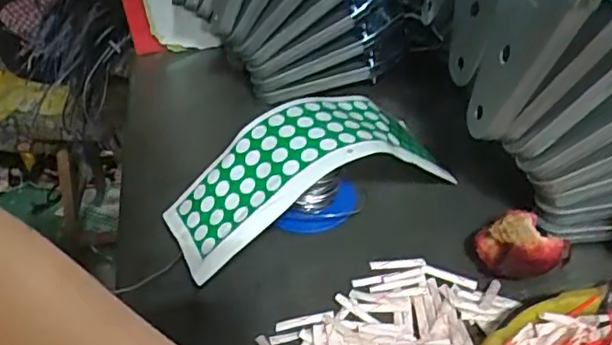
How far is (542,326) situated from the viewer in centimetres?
28.5

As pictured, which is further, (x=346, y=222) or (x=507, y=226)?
(x=346, y=222)

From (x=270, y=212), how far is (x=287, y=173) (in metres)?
0.03

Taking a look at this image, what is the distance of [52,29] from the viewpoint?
2.200 feet

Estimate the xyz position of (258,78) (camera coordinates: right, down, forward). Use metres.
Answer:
(-0.041, -0.080, 0.494)

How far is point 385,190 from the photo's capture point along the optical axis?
396 mm

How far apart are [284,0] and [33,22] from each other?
63.1 centimetres

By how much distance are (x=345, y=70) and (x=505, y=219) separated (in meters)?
0.22

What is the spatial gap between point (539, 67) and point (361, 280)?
5.87 inches

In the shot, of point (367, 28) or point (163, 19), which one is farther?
point (163, 19)

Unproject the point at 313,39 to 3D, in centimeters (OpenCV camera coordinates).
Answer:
(0.6, -11.0, 47.8)

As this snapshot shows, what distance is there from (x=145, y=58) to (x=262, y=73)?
0.599ft

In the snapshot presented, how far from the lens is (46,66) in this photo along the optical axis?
702 millimetres

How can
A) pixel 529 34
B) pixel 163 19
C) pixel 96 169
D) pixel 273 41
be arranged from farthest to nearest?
pixel 96 169 → pixel 163 19 → pixel 273 41 → pixel 529 34

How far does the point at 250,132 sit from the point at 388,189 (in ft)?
0.35

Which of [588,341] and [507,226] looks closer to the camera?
[588,341]

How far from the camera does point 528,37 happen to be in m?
0.28

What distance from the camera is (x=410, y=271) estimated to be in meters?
0.34

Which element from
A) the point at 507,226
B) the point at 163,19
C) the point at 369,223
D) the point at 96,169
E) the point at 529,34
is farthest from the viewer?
the point at 96,169

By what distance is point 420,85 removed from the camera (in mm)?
523

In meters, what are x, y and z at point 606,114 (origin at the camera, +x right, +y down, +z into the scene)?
(0.153, -0.030, 0.295)

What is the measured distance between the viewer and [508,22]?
30.1cm

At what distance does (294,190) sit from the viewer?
31.7cm
